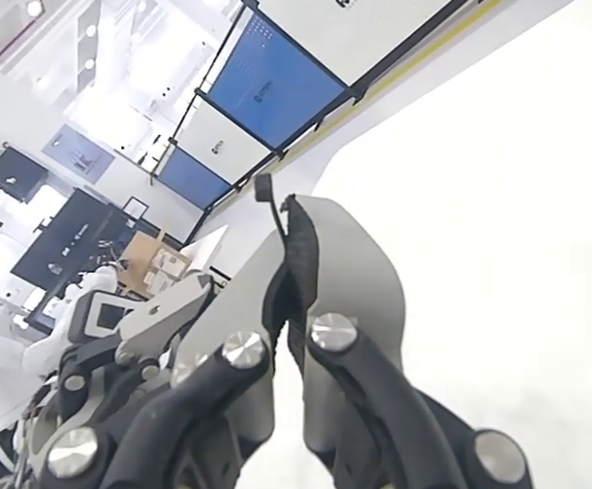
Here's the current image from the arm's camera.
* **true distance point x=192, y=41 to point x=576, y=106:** 6.60 m
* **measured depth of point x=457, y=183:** 0.40 m
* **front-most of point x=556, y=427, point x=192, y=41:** point x=556, y=427
